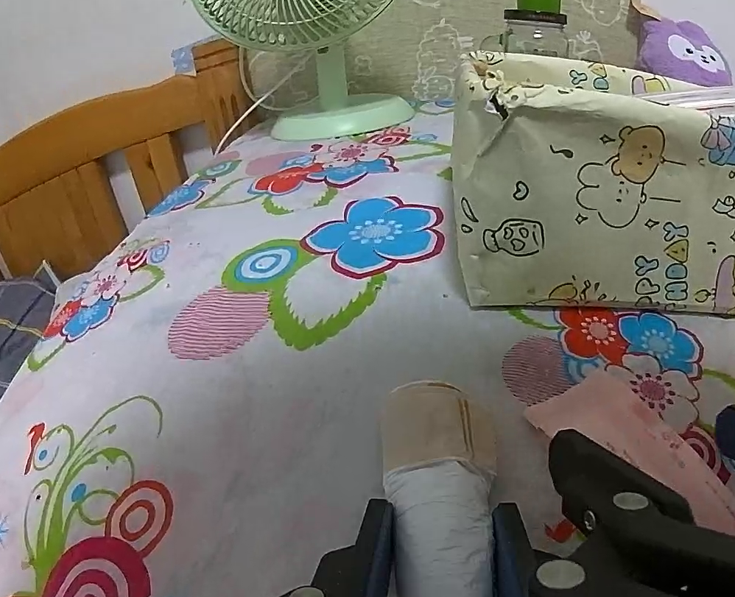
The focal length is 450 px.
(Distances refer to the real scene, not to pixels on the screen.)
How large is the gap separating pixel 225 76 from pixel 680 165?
0.593 meters

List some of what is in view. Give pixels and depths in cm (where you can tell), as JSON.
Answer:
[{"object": "flowered tablecloth", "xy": [257, 413], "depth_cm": 16.4}, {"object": "purple plush", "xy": [684, 48], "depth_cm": 42.1}, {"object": "wooden headboard", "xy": [65, 177]}]

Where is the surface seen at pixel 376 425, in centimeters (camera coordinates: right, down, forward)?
(0.3, 4.3, 15.1)

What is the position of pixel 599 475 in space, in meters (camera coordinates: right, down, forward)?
(0.051, 0.038, 0.085)

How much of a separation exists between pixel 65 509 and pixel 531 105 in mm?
221

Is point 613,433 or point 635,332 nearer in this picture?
point 613,433

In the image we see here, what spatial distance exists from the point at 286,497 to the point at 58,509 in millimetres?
102

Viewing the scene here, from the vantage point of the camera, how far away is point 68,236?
2.435ft

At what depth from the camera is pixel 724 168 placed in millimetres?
131

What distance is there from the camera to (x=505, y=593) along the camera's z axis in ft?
0.242

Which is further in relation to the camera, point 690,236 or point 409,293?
point 409,293

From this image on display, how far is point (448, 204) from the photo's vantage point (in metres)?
0.289

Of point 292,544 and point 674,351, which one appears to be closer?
point 292,544

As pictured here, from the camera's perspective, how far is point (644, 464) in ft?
0.362

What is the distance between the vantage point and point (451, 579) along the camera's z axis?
8.4 centimetres

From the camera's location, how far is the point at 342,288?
0.731 feet

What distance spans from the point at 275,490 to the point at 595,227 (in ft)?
0.486

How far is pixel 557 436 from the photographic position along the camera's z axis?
0.355 ft
